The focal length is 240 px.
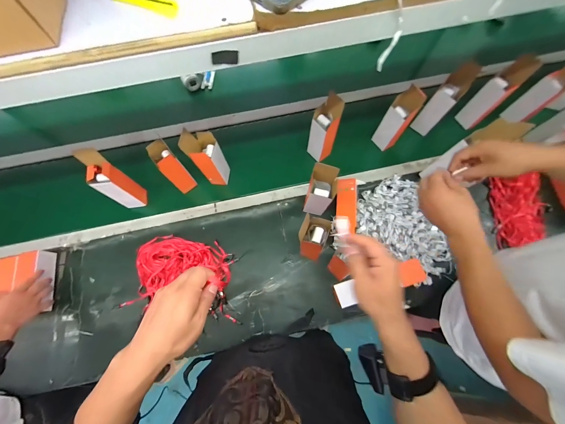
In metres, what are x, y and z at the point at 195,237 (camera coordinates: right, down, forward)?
(-0.291, 0.087, 0.800)

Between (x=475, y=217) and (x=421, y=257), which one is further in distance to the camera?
(x=421, y=257)

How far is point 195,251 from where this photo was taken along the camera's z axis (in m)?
0.742

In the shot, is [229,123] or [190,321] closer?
[190,321]

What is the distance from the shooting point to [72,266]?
772mm

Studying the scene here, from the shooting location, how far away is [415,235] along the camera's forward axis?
2.372 feet

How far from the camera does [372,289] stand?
1.118 ft

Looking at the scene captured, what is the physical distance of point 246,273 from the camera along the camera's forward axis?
751 millimetres

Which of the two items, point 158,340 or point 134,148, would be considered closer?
point 158,340

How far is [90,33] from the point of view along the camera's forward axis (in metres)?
0.317

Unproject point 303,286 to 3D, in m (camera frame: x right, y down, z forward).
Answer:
(0.064, 0.230, 0.736)

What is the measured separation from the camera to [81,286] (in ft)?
2.452

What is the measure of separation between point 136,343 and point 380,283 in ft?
1.106

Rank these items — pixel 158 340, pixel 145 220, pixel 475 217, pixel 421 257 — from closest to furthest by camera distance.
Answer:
pixel 158 340 → pixel 475 217 → pixel 421 257 → pixel 145 220

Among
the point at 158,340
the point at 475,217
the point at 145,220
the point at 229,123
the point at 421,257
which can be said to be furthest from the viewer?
the point at 229,123

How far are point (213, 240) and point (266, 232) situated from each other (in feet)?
0.587

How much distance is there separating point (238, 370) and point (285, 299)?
1.235ft

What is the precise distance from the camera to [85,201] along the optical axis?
87.7 cm

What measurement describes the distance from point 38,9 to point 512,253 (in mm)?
892

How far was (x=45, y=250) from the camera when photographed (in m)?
0.777

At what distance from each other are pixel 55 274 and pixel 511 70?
5.119ft

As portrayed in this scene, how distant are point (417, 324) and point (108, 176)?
0.973m

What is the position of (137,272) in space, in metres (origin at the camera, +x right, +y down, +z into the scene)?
(-0.456, 0.191, 0.751)
